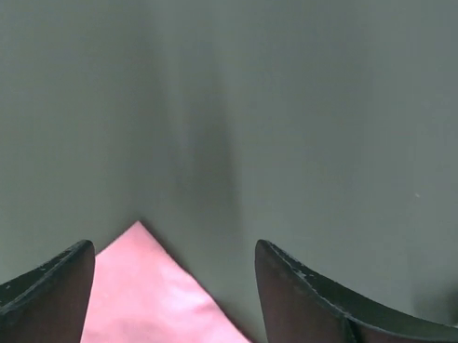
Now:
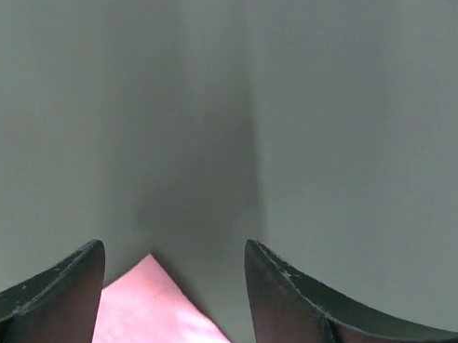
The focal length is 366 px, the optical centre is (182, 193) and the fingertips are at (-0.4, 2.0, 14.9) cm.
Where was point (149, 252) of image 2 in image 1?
[137, 220]
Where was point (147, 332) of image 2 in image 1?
[138, 288]
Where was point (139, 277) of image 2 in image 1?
[128, 241]
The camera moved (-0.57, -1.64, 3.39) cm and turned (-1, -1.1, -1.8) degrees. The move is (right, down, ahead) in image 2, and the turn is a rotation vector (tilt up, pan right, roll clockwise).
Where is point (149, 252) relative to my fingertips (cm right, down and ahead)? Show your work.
Same point in image 1: (137, 220)
Lens distortion: small
With the camera's turn undone = (137, 220) rotated by (1, 1.1, 1.8) degrees = (143, 212)
Shift in y = 212 - 252 = -40 px
Pixels from centre = 212 - 193 = 19 px
Depth = (focal length × move down - pixels from centre × move ahead) / shift = (366 × (-1.64) - 19 × 3.39) / (-40) = (-600.24 - 64.41) / (-40) = -664.65 / (-40) = 16.6 cm
Right of the camera = (x - centre x) × depth / focal length = (149 - 182) × 16.6 / 366 = -1.5 cm
Down from the camera = (y - centre y) × depth / focal length = (252 - 193) × 16.6 / 366 = 2.7 cm
From the fingertips = (right, down, depth) - fingertips = (-1.5, 2.7, 16.6) - (-0.4, 2.0, 14.9) = (-1.1, 0.7, 1.7) cm
Would the fingertips close on that exact spot? maybe
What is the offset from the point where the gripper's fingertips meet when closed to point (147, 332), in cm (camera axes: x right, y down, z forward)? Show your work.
Same point in image 1: (138, 288)
Lens distortion: small
With the camera's turn undone = (138, 288) rotated by (1, 1.1, 1.8) degrees = (142, 280)
Shift in y = 280 - 332 = -52 px
Pixels from centre = 280 - 193 = 87 px
Depth = (focal length × move down - pixels from centre × move ahead) / shift = (366 × (-1.64) - 87 × 3.39) / (-52) = (-600.24 - 294.93) / (-52) = -895.17 / (-52) = 17.2 cm
Right of the camera = (x - centre x) × depth / focal length = (147 - 182) × 17.2 / 366 = -1.6 cm
Down from the camera = (y - centre y) × depth / focal length = (332 - 193) × 17.2 / 366 = 6.5 cm
From the fingertips = (right, down, depth) - fingertips = (-1.6, 6.5, 17.2) - (-0.4, 2.0, 14.9) = (-1.2, 4.5, 2.3) cm
Would the fingertips close on that exact spot? no
